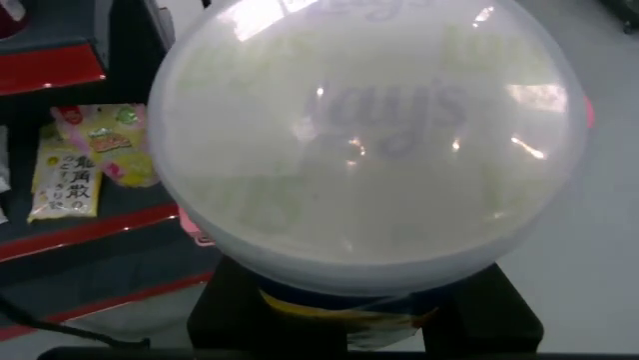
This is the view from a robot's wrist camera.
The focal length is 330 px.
Q1. Now find how far point (x=612, y=129) is from point (x=552, y=308). (Unit: meters)
A1. 1.044 meters

Q2. Find the distance between point (x=22, y=218) and point (x=607, y=197). (Unit: meters)
A2. 2.097 meters

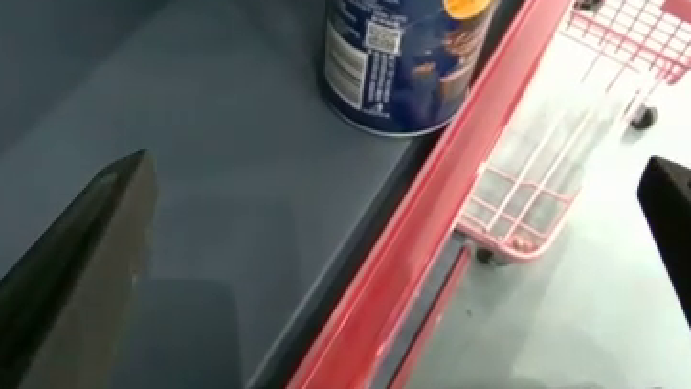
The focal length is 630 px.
Q3. Now find how far point (x=464, y=292) is from point (x=619, y=246). (Unit: meters)
A3. 0.370 meters

Q4. Find the distance between point (x=628, y=225) and point (x=448, y=114). (Unit: meters)
A4. 1.235 meters

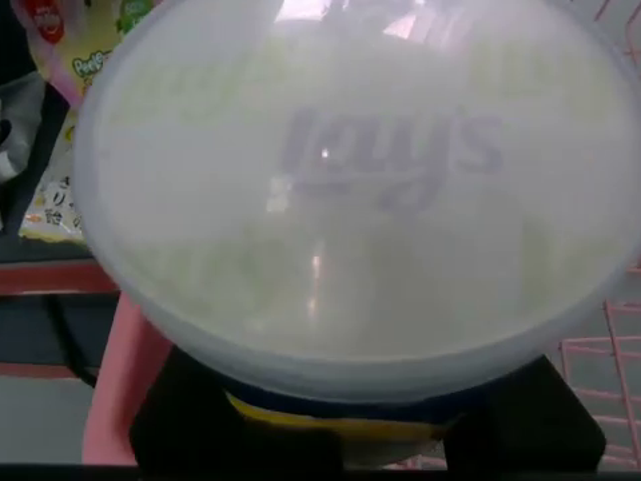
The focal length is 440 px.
Q5. Now find how far point (x=67, y=348) is from point (x=91, y=311). (Unit: meters)
A5. 0.088 meters

Q6. Find the distance between point (x=18, y=112) and point (x=60, y=211). (Unit: meters)
A6. 0.209 meters

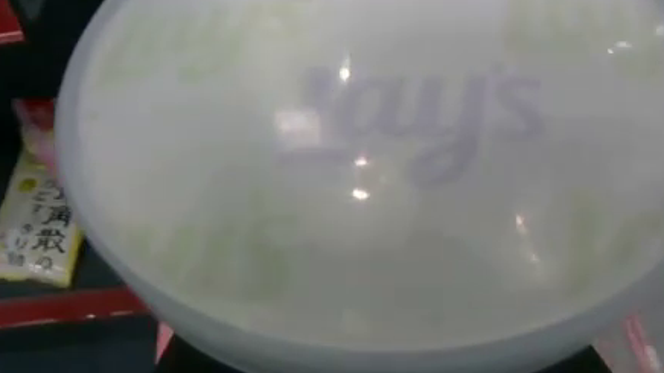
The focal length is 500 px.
Q7. Now find how far point (x=0, y=82) is from point (x=12, y=230). (Unit: meters)
A7. 0.220 meters

Q8. Find the distance between point (x=44, y=279) and point (x=3, y=122). (Unit: meters)
A8. 0.306 meters

